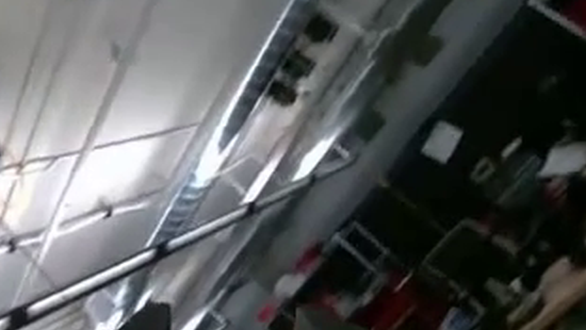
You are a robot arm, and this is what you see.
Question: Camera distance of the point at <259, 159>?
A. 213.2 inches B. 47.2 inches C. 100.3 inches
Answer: A.

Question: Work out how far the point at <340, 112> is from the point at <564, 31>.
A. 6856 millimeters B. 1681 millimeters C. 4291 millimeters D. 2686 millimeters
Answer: B.

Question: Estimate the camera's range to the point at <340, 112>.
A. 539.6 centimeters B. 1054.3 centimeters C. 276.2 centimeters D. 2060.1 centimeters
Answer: A.

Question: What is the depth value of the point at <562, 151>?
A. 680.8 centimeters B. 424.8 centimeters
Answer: B.

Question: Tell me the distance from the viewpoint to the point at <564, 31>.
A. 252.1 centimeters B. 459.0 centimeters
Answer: B.

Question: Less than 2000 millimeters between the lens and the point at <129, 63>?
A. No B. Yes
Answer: A.

